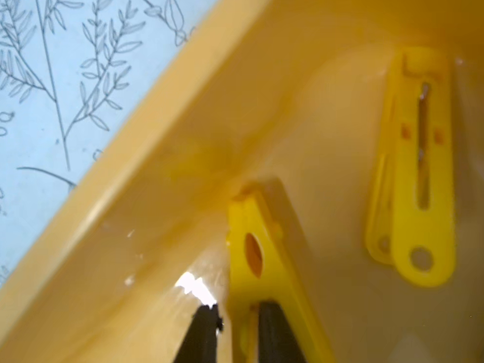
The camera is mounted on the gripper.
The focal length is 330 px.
Q: Can you tell how far the yellow clothespin at (410,216) is from the camera?
A: about 7.6 centimetres
Q: How long is it, the yellow clothespin at (410,216)?
A: about 5.5 centimetres
